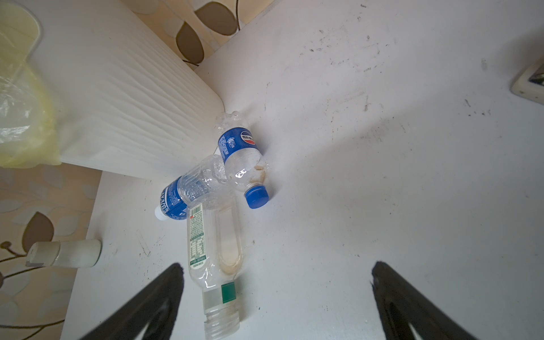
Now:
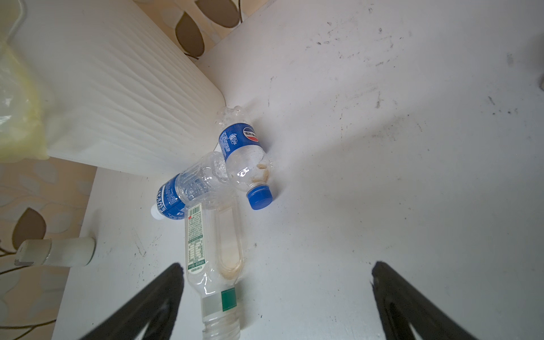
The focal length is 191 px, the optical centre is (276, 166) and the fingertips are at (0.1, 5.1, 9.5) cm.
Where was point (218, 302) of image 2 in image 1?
[219, 296]
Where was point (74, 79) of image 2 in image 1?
[84, 91]
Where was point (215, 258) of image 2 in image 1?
[215, 255]
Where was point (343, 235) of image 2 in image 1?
[334, 231]
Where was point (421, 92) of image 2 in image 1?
[405, 96]
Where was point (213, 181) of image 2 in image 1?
[213, 183]
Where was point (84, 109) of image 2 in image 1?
[92, 117]
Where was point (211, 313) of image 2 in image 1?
[212, 306]
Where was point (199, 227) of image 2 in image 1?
[200, 226]
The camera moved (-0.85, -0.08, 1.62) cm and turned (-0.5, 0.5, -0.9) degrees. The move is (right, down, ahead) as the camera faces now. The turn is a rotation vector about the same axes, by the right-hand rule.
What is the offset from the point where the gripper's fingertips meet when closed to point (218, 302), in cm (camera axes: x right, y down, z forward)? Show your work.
Same point in image 1: (219, 296)
Lens distortion: small
Without the rotation = (219, 296) rotated by (0.5, -0.5, 0.9) degrees = (216, 293)
Shift in y = 293 - 302 = -9 px, too small to triangulate
Estimated depth ≈ 21.8 cm
Right of the camera ≈ -6.6 cm
Down from the camera ≈ 14.6 cm
Offset = (right, down, depth) - fingertips = (-6.6, 14.6, 21.8) - (0.1, 5.1, 9.5) = (-6.7, 9.5, 12.3) cm
Would the fingertips close on that exact spot? no
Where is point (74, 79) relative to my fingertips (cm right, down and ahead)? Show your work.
Same point in image 1: (84, 91)
Lens distortion: small
Without the rotation = (84, 91) rotated by (0.5, -0.5, 0.9) degrees = (81, 85)
Shift in x = 81 - 74 = 7 px, too small to triangulate
Estimated depth ≈ 19.7 cm
Right of the camera ≈ -21.0 cm
Down from the camera ≈ -8.4 cm
Offset = (right, down, depth) - fingertips = (-21.0, -8.4, 19.7) - (0.1, 5.1, 9.5) = (-21.1, -13.5, 10.2) cm
Would the fingertips close on that exact spot? no
